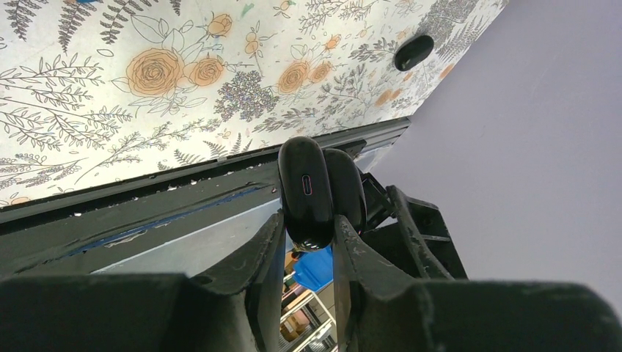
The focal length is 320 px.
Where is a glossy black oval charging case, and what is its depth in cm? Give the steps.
Position in the image: (303, 172)
Endpoints: (297, 137), (313, 250)
Span in pixels = sqrt((313 - 297)**2 + (250 - 137)**2) = 114 px
Physical span ~ 5.5 cm
Depth = focal length * physical span / span in pixels = 320 * 5.5 / 114 = 15.4 cm
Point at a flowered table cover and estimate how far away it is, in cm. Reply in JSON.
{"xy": [152, 86], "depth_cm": 22.7}
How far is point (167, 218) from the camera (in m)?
0.380
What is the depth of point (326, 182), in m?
0.150
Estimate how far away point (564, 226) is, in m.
0.645
